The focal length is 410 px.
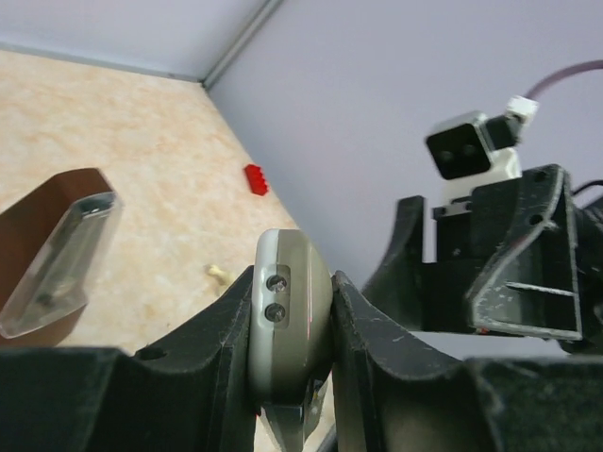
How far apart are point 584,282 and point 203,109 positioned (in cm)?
76.3

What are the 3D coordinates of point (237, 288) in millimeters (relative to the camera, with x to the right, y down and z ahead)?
(-19, 18, 120)

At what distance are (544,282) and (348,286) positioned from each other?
0.538 ft

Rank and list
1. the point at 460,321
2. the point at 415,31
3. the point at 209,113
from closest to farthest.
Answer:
the point at 460,321, the point at 415,31, the point at 209,113

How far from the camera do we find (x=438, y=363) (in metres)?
0.07

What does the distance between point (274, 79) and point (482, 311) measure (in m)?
0.82

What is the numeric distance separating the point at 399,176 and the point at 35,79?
63.5 cm

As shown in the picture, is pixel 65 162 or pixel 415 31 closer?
pixel 65 162

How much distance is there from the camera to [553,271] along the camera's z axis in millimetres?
230

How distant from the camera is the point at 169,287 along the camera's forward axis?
1.766 ft

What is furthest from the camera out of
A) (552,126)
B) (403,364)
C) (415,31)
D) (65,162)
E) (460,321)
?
(415,31)

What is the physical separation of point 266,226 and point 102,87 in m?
0.37

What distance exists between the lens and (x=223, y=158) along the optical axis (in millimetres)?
816

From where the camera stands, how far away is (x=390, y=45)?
30.58 inches

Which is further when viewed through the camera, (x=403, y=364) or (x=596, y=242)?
(x=596, y=242)

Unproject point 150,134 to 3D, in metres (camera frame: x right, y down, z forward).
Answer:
(-0.259, -0.157, 0.692)

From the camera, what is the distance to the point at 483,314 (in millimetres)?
191

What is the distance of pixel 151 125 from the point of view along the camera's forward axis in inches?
27.92

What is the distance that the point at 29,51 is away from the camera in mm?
626

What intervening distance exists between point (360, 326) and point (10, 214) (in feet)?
0.97

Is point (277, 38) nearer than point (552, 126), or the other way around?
point (552, 126)

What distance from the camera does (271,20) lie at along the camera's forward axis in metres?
0.89

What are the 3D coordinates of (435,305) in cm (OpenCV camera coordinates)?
(9.2, 5.5, 28.2)
